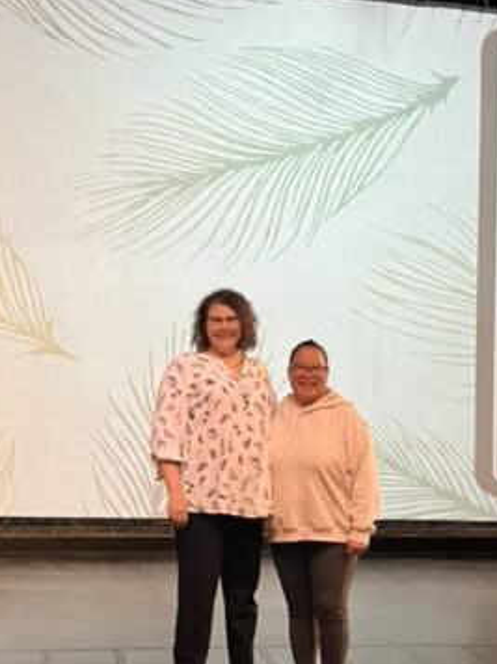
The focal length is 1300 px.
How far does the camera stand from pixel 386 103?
7086mm

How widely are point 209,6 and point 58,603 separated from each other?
3408 millimetres

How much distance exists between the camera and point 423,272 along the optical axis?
701 cm

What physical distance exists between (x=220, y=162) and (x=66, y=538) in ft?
7.03

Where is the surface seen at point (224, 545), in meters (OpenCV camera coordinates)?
(-0.06, 0.54, 3.23)

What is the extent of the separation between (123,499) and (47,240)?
4.61 ft

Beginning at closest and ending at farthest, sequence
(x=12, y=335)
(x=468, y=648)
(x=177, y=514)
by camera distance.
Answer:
(x=177, y=514) < (x=468, y=648) < (x=12, y=335)

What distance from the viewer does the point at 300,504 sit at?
3.18m

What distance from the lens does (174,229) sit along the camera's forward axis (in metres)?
6.89

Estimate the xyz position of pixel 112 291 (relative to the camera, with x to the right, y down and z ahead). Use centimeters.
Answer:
(-71, -21, 685)

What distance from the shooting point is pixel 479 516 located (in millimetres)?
6971

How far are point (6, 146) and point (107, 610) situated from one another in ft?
9.29

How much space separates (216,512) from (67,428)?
3757 mm

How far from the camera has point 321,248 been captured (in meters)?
6.96

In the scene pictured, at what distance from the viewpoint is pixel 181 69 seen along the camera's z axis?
22.9 feet

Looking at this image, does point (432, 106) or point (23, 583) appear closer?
point (23, 583)

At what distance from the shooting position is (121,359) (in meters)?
6.84

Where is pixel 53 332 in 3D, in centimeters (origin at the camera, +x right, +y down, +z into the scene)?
(-102, 0, 682)

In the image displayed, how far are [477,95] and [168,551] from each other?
9.83 feet

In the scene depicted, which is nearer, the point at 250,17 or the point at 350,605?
the point at 350,605

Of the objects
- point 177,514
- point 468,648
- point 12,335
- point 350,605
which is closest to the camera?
point 177,514

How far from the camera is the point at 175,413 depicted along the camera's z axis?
3.16 meters

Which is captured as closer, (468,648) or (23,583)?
(468,648)
